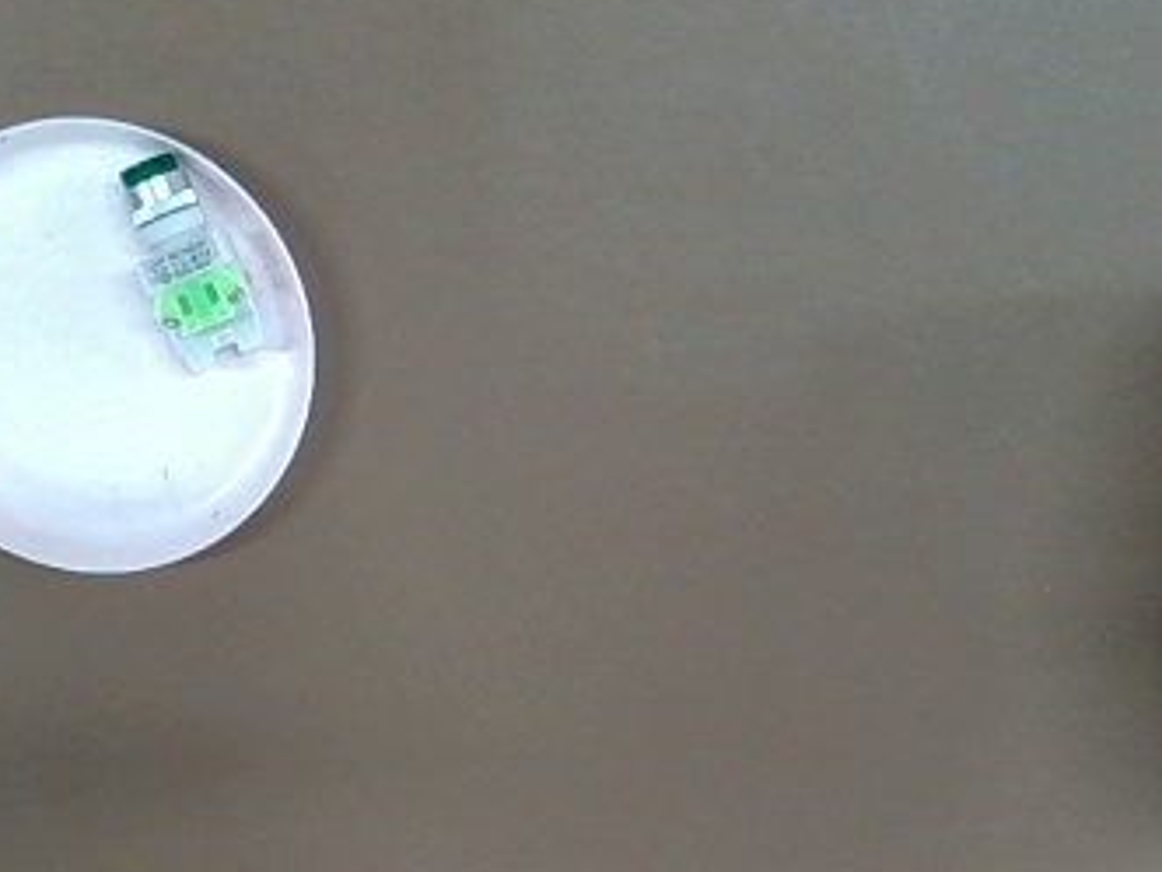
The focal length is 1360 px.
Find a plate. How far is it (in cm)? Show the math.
Pixel: (43, 407)
Opposite edges: (91, 120), (91, 572)
Size in pixels = 572 - 120 = 452 px
Real size ≈ 18.4 cm
Depth = focal length × real size / size in pixels = 1360 × 18.4 / 452 = 55.4 cm
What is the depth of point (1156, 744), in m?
0.61
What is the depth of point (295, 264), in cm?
56.0
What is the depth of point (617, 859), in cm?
63.0
